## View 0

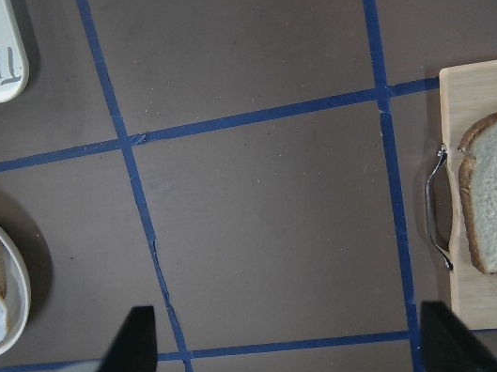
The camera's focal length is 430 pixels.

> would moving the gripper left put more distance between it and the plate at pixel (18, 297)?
Nope.
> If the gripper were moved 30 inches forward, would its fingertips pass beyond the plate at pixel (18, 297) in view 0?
Yep.
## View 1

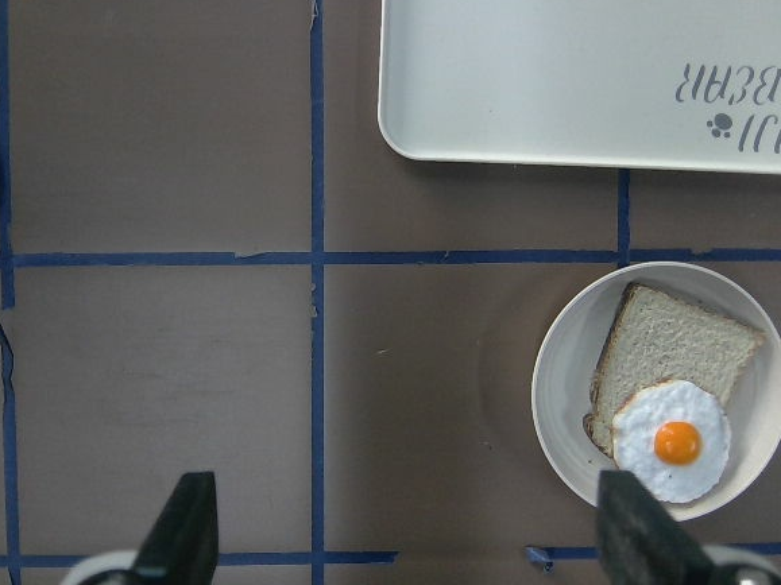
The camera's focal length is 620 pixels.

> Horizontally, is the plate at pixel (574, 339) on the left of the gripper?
Nope.
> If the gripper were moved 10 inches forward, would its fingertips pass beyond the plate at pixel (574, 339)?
Nope.
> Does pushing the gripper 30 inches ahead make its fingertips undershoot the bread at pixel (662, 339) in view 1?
Nope.
